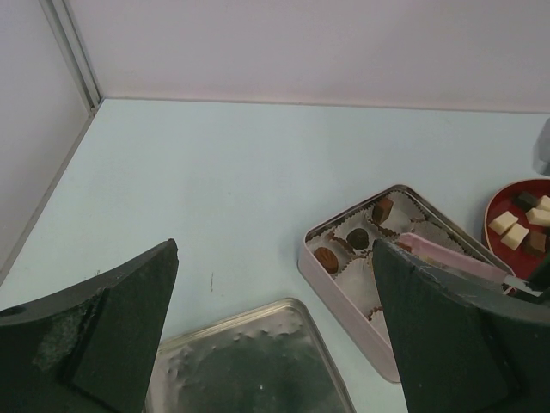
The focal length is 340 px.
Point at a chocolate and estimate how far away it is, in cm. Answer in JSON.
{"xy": [323, 254], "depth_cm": 41.6}
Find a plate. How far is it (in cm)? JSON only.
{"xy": [522, 262], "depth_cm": 44.2}
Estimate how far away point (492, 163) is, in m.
0.581
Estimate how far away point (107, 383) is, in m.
0.090
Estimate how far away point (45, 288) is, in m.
0.385
